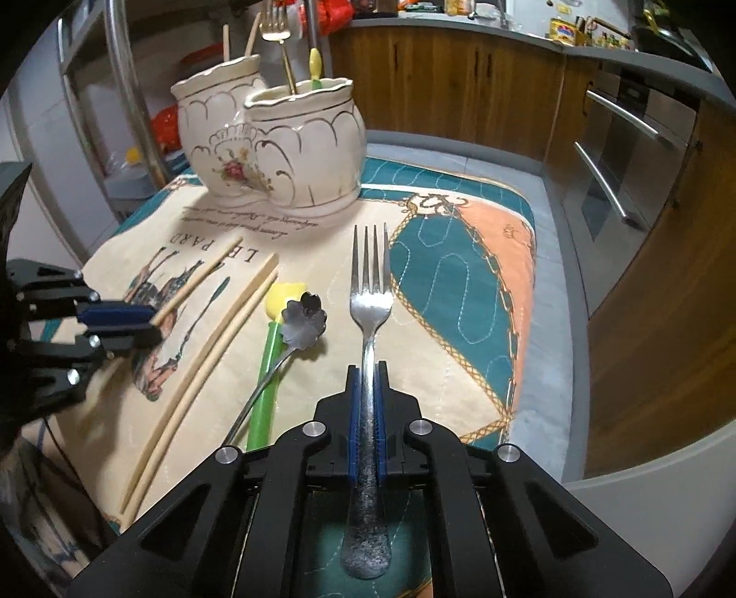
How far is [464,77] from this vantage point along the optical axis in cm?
99.2

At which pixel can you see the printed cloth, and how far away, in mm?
(460, 285), 159 mm

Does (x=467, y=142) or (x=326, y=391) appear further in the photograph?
(x=467, y=142)

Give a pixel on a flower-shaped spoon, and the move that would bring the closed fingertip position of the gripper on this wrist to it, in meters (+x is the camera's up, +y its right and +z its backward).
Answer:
(301,320), offset (0.029, -0.033, -0.006)

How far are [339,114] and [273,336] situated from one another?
0.145m

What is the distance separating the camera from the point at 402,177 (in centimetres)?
23.5

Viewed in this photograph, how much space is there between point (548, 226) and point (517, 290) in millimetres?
1095

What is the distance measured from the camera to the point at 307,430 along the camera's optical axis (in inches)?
2.99

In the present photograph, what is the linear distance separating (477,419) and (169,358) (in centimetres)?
17.2

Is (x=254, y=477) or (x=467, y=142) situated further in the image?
(x=467, y=142)

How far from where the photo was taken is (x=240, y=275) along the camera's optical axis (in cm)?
17.7

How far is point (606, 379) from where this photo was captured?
0.427 m

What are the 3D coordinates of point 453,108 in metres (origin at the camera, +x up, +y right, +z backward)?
(0.999, 0.435, -1.148)

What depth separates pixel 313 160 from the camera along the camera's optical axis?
16.5cm

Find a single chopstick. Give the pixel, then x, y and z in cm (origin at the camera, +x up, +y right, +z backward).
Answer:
(203, 276), at (2.0, -11.9, -17.9)

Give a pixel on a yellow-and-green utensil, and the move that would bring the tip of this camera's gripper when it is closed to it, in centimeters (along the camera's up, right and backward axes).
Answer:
(267, 362), offset (0.8, -5.1, -0.3)

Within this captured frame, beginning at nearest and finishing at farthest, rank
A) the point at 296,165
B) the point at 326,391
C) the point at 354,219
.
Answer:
1. the point at 326,391
2. the point at 296,165
3. the point at 354,219

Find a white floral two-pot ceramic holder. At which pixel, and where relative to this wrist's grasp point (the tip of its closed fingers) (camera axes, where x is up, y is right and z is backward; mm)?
(276, 152), offset (135, -60, -29)

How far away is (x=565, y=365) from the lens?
62.6cm

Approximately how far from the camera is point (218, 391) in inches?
5.00

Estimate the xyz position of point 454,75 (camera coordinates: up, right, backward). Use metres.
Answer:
(1.114, 0.418, -1.002)

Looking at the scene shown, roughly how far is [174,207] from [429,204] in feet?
0.883

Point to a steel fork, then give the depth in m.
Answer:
[370,295], 0.159 m
